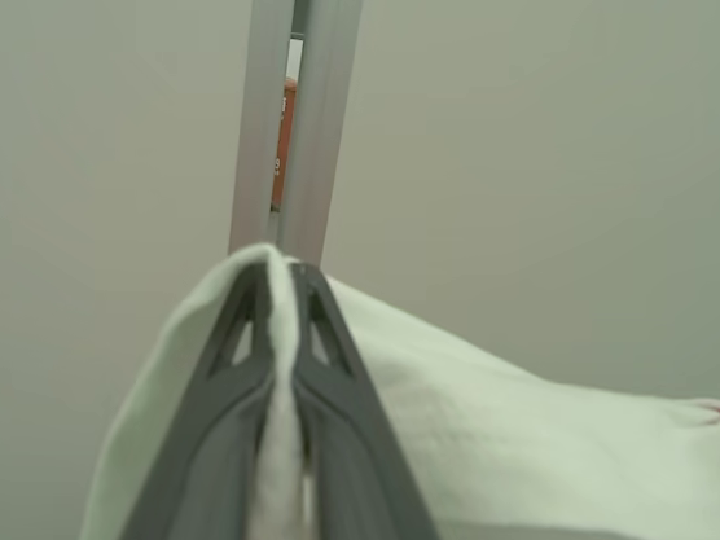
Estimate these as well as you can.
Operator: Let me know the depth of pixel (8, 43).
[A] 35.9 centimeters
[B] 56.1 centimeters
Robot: A
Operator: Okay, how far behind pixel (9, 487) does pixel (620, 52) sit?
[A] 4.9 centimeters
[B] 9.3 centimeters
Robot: B
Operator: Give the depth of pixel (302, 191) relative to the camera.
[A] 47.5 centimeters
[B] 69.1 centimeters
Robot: A
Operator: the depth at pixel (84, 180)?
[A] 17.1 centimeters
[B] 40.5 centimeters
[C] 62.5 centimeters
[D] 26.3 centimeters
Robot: B
